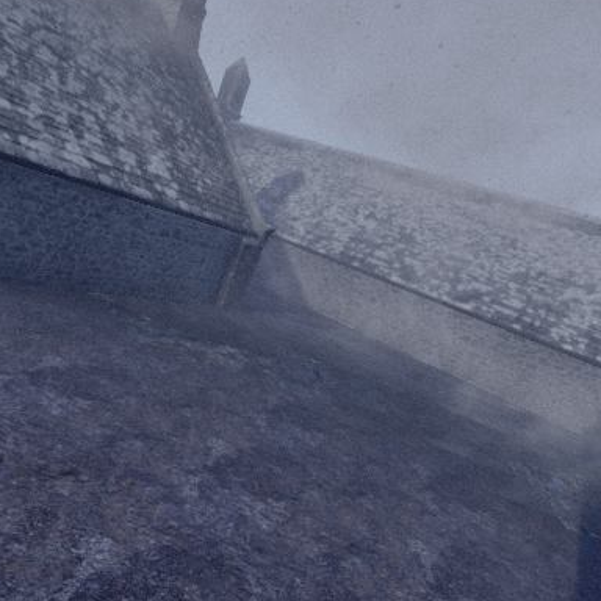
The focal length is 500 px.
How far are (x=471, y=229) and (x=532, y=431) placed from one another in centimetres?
1277

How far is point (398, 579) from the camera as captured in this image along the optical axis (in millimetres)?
6064

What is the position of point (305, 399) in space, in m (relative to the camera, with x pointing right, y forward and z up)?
(0.08, 11.74, -2.38)

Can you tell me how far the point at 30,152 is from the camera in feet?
35.6

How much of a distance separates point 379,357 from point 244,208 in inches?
318

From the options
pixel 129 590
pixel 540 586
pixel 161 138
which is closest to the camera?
pixel 129 590

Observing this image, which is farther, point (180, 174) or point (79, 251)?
point (180, 174)

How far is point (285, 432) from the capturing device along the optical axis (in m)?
9.27

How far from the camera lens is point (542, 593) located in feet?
23.8

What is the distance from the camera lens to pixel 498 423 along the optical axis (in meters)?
17.6

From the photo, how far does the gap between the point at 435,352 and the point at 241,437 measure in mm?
17789

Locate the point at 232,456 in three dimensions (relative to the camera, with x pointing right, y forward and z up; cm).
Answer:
(-107, 746, -243)

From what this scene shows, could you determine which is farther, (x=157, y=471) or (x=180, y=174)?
(x=180, y=174)

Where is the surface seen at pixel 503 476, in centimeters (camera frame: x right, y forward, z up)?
(465, 1202, -418)

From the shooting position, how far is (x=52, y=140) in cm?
1167

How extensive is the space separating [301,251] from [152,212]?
1435 centimetres

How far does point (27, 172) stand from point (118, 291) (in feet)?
14.3

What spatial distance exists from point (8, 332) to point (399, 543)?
7550 millimetres

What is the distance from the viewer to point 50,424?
6171 mm

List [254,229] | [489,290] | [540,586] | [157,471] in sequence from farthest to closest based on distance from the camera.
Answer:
[489,290], [254,229], [540,586], [157,471]

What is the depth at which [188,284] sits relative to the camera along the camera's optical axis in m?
16.9

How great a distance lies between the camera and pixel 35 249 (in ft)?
38.3

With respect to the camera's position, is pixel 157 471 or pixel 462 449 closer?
pixel 157 471
